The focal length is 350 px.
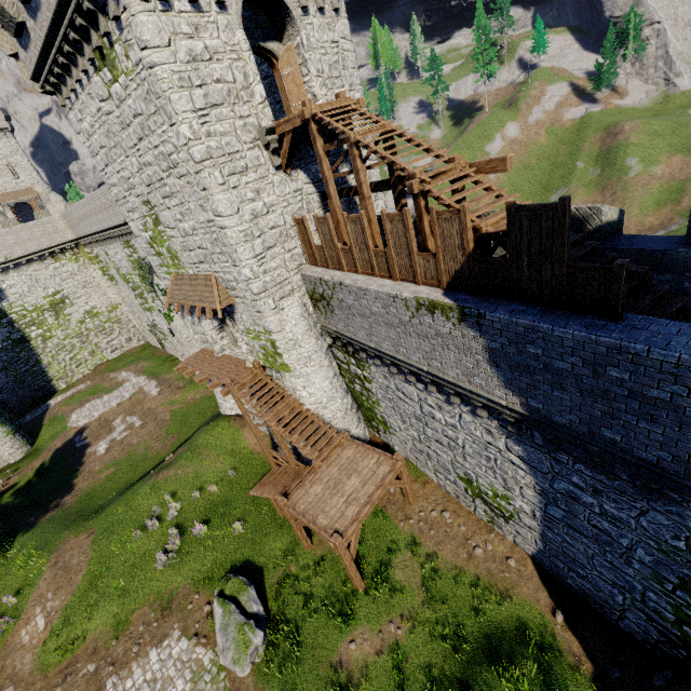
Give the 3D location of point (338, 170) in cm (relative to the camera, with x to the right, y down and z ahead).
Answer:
(-33, -824, 1622)

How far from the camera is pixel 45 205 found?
6044 cm

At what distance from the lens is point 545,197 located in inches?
2122

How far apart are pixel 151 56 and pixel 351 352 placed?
12.4 m

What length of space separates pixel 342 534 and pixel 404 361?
6326 millimetres

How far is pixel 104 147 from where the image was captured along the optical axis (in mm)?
15500

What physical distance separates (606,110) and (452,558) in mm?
75321

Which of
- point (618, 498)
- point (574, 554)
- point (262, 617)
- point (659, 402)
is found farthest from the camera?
point (262, 617)

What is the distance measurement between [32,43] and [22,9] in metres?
1.09

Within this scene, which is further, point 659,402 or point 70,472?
point 70,472

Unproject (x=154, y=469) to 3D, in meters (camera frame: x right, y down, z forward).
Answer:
(-12.26, 7.96, 22.23)

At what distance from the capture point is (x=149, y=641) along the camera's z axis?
1391 centimetres

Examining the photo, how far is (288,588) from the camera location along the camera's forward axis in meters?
14.1

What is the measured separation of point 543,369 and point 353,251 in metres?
7.28

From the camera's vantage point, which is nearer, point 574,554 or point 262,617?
point 574,554

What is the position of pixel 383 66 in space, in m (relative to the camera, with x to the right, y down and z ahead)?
(8.56, -62.35, 77.19)

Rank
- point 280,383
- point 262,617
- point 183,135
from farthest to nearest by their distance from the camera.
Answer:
point 280,383, point 262,617, point 183,135

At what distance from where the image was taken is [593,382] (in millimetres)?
6543

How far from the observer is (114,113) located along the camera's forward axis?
13406 mm

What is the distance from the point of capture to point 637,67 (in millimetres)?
59562

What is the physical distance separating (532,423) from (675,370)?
3483 millimetres

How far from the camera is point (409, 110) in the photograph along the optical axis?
77.2 meters

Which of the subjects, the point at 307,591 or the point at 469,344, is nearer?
the point at 469,344
